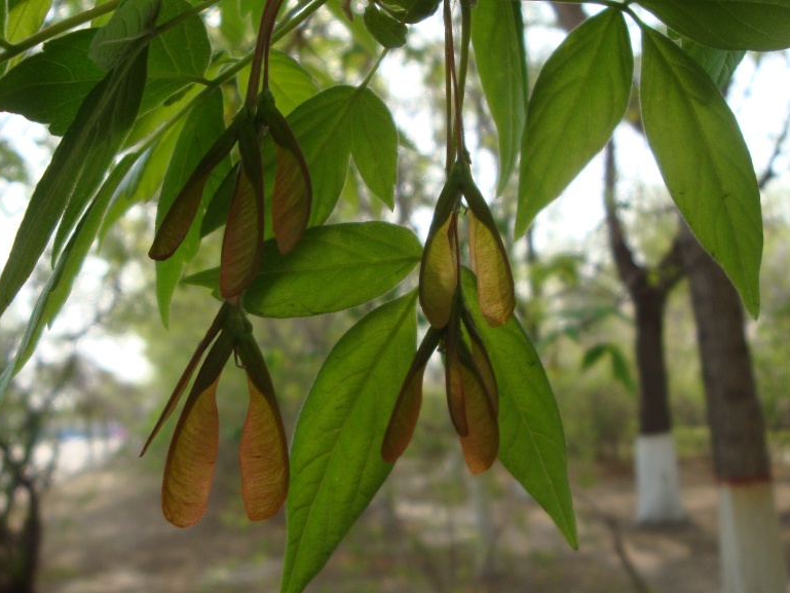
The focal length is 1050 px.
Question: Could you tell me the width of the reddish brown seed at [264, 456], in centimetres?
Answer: Maybe 0.9cm.

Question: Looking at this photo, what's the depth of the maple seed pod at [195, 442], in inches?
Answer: Around 7.6in.

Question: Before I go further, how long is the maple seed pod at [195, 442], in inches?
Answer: around 1.4in

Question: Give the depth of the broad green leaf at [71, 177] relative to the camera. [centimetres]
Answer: The broad green leaf at [71, 177] sits about 18.7cm away.

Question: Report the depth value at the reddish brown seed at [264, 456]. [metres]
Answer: I'd say 0.196m.

